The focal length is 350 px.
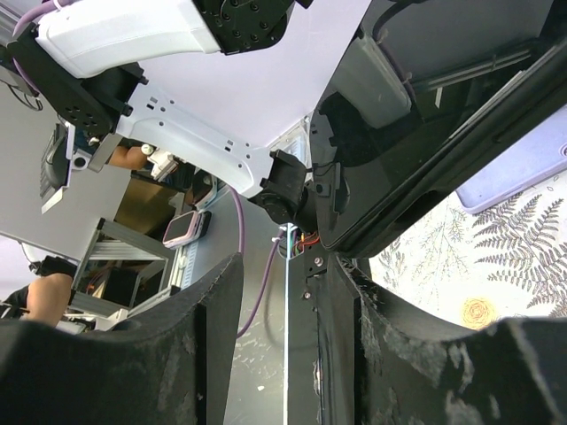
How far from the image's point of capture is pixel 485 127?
6.8 centimetres

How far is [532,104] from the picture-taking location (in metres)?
0.06

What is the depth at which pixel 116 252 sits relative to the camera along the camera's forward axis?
7.869ft

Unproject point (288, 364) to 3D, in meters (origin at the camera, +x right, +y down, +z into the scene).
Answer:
(0.002, 0.213, 0.496)

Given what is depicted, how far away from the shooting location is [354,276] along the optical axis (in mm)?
110

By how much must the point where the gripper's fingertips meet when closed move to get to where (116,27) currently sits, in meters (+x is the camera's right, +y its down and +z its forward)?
(-0.140, -0.176, 0.136)

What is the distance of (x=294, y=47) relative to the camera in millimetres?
669

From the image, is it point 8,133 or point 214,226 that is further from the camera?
point 8,133

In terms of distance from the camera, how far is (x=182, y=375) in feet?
0.23

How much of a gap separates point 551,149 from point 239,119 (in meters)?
0.61

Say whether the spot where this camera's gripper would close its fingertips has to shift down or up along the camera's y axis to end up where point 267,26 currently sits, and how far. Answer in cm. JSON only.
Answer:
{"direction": "up", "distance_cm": 15.1}

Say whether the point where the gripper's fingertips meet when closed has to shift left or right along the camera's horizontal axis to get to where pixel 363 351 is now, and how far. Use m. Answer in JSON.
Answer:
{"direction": "right", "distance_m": 0.020}

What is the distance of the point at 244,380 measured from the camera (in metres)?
0.55

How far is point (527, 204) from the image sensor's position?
0.36m

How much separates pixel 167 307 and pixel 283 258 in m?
0.53

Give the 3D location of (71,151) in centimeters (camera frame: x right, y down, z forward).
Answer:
(-39.3, -11.7, 62.6)

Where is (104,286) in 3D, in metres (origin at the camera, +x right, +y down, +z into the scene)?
(-1.352, 0.521, 2.558)

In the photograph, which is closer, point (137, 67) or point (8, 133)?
point (137, 67)

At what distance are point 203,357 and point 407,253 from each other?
39.7cm

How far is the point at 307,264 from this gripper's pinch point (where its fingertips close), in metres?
0.41

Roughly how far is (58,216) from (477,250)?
2252 mm

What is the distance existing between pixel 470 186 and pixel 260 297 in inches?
14.83

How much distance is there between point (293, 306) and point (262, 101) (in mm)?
460

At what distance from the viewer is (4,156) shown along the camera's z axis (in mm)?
1855

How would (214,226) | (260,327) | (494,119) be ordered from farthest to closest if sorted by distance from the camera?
(214,226) > (260,327) > (494,119)

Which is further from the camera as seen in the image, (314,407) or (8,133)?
(8,133)

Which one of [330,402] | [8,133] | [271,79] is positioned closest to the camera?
[330,402]
